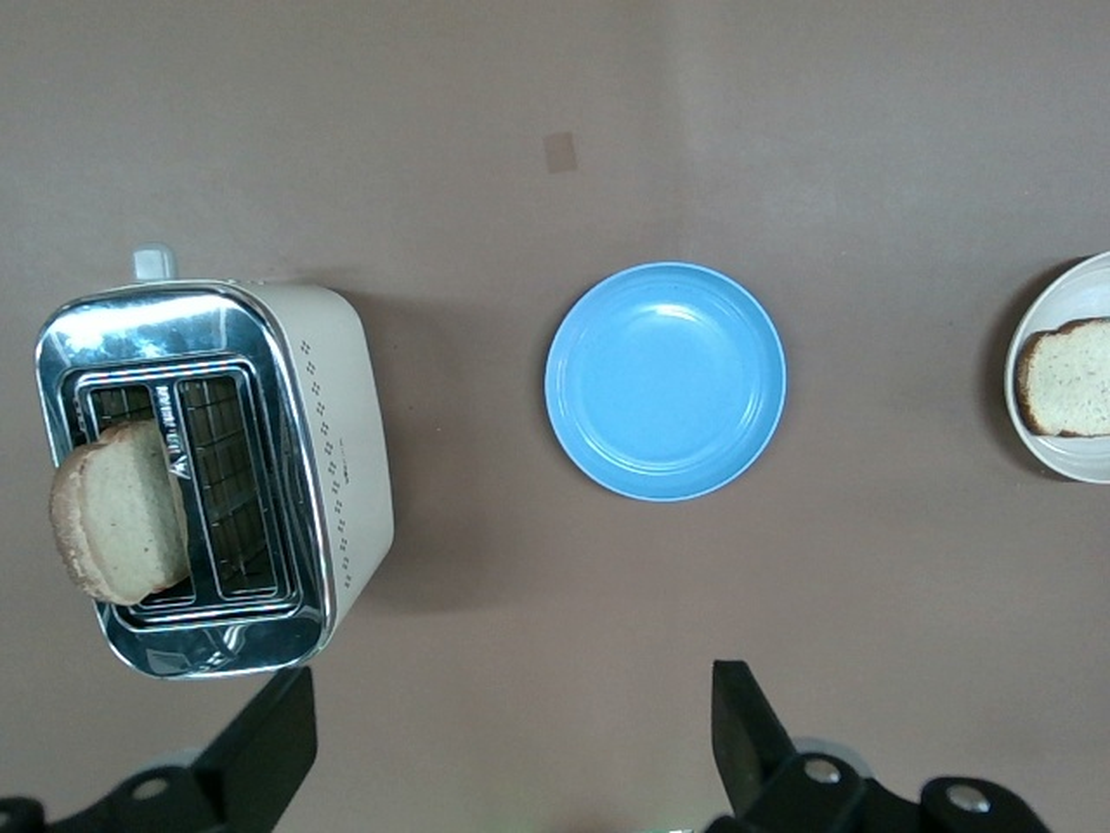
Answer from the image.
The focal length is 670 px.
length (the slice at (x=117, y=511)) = 9.5 centimetres
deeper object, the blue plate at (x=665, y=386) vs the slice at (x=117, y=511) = The blue plate
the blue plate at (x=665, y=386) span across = 19.9 centimetres
